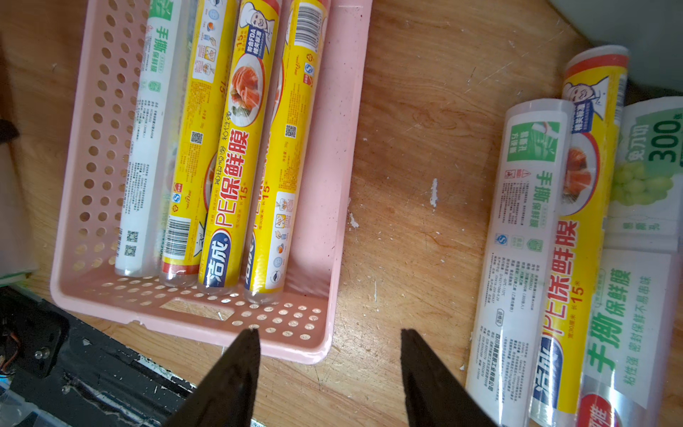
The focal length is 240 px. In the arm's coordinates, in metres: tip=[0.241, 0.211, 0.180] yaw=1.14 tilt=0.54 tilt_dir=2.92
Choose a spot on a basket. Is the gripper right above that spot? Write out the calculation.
Basket: at (347, 185)
Where the gripper would land: (354, 269)
Error right in the picture ≈ -0.003 m
Error up in the picture ≈ 0.073 m
Picture right, in the arm's axes = (cos(yaw), sin(yaw)) = (cos(1.14), sin(1.14)) = (0.418, 0.909)
Picture up, in the arm's axes = (-sin(yaw), cos(yaw)) = (-0.909, 0.418)
Move = error right * picture right + error up * picture up = -0.003 * (0.418, 0.909) + 0.073 * (-0.909, 0.418) = (-0.068, 0.028) m
Goal = tip + move = (0.241, 0.211) + (-0.068, 0.028) = (0.173, 0.239) m
Length of the move = sqrt((-0.068)^2 + 0.028^2) = 0.074 m
Lined up (within 0.02 m)? 0.074 >= 0.02, so no
